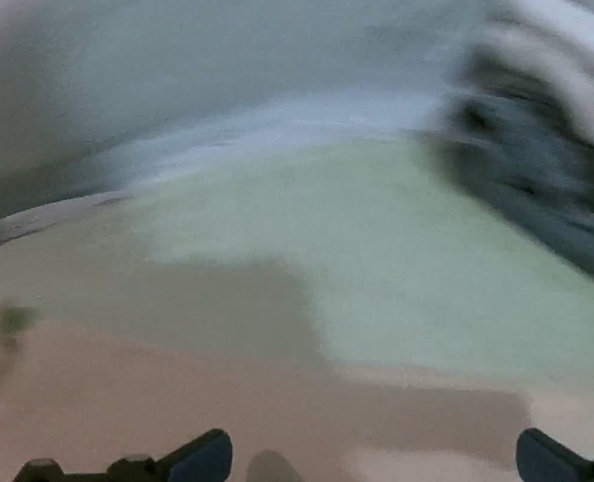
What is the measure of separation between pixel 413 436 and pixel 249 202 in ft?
0.673

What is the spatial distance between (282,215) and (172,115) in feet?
0.601

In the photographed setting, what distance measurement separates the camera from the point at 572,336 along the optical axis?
173 millimetres

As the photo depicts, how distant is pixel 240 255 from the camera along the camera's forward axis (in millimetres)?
257

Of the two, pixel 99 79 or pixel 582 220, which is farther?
pixel 99 79

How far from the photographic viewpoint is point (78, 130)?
14.39 inches

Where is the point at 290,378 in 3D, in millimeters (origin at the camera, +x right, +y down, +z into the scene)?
(-4, 56, 175)

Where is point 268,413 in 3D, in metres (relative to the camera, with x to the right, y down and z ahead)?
(-0.012, 0.066, 0.162)

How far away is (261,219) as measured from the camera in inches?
11.28

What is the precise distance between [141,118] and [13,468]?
1.031 ft

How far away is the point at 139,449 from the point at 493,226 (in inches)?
9.21

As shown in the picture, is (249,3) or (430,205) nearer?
(430,205)

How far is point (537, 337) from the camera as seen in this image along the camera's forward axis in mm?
176

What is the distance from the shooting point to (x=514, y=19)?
0.354 m

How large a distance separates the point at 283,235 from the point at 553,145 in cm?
18.8

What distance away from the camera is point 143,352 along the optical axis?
199 millimetres

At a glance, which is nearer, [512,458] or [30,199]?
[512,458]

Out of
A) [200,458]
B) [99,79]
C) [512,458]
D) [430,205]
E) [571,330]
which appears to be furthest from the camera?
[99,79]

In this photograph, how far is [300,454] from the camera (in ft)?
0.474

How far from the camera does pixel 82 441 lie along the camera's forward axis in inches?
6.23

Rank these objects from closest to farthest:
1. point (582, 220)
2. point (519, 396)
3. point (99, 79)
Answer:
point (519, 396), point (582, 220), point (99, 79)

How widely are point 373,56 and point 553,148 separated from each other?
0.217m

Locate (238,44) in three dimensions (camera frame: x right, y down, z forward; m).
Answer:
(-0.058, -0.177, 0.369)
